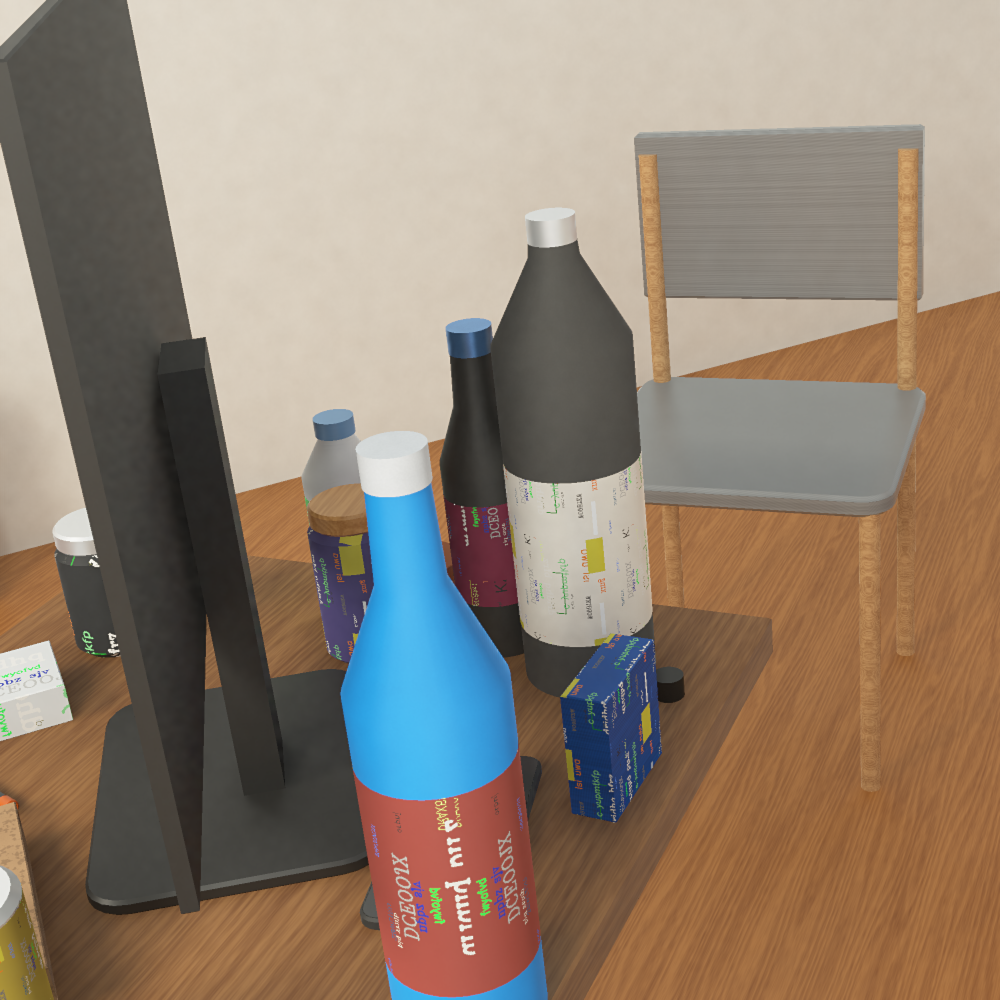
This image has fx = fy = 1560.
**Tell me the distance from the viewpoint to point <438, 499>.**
3274 millimetres

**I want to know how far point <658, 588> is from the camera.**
2816 millimetres

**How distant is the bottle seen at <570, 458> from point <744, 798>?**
1386 millimetres

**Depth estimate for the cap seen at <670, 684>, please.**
995 millimetres

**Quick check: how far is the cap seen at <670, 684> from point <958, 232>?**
3294 millimetres

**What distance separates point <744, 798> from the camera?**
2218 millimetres

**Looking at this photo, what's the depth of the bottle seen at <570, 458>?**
943 millimetres

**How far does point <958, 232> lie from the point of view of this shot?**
4004 millimetres

